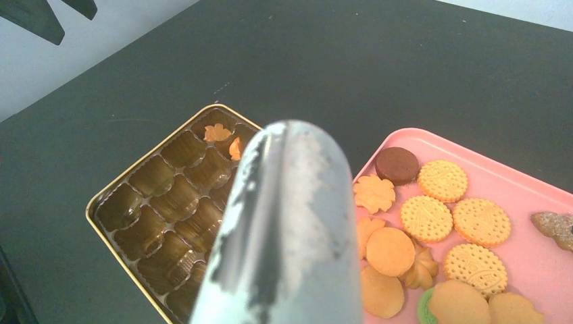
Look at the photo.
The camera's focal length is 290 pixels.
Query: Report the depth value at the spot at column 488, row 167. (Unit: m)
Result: 0.304 m
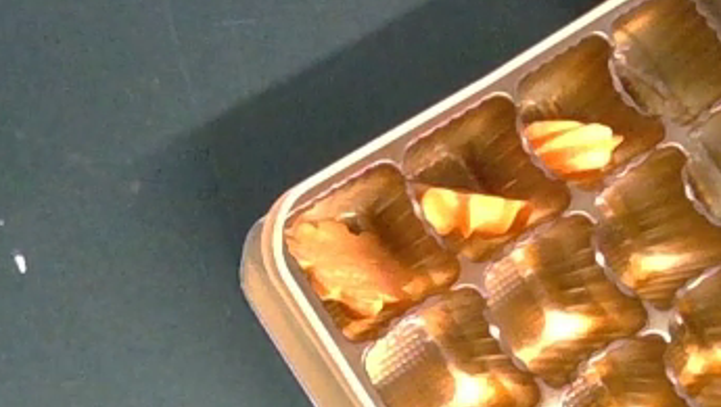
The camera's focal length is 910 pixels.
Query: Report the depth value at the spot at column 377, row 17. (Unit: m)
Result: 0.330 m
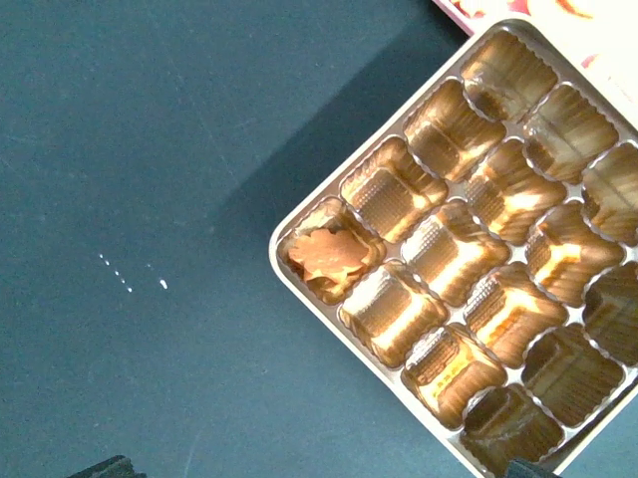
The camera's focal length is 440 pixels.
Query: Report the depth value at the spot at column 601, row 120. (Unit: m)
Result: 0.219 m
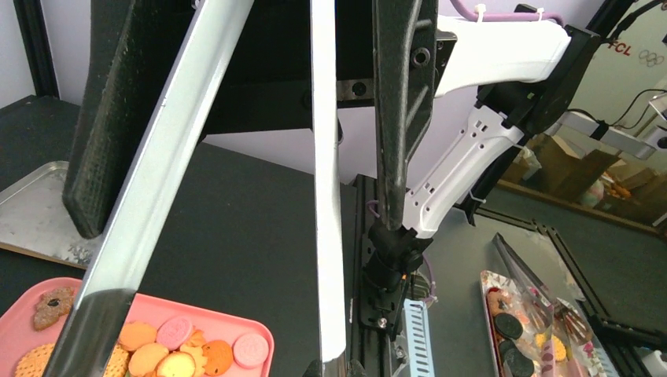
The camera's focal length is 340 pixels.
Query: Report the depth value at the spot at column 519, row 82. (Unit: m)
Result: 0.389 m
